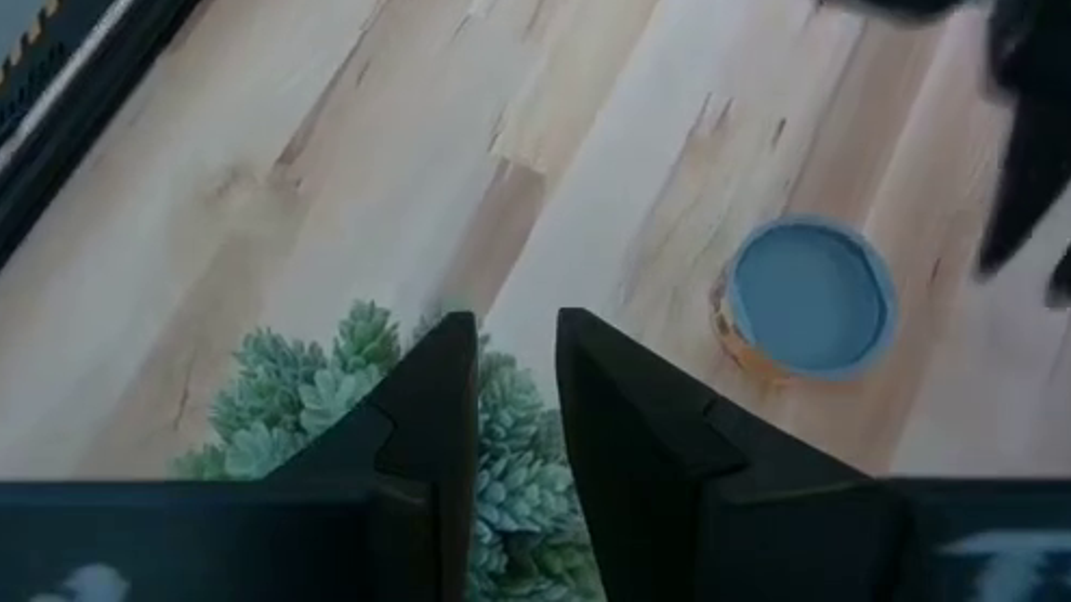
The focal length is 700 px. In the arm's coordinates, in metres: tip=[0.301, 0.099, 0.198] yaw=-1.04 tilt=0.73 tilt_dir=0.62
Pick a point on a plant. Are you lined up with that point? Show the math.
Plant: pixel (522, 522)
Where the gripper would land if lowered vertically: (513, 413)
Error right in the image ≈ 0.002 m
Error up in the image ≈ -0.029 m
Image right, in the arm's axes = (cos(yaw), sin(yaw)) = (cos(-1.04), sin(-1.04)) = (0.506, -0.862)
Image up, in the arm's axes = (-sin(yaw), cos(yaw)) = (0.862, 0.506)
Move = error right × image right + error up × image up = 0.002 × (0.506, -0.862) + (-0.029) × (0.862, 0.506) = (-0.024, -0.016) m
Goal = tip + move = (0.301, 0.099) + (-0.024, -0.016) = (0.277, 0.083) m
Distance to move = √((-0.024)² + (-0.016)²) = 0.029 m
Lined up (within 0.02 m)? 0.029 ≥ 0.02, so no
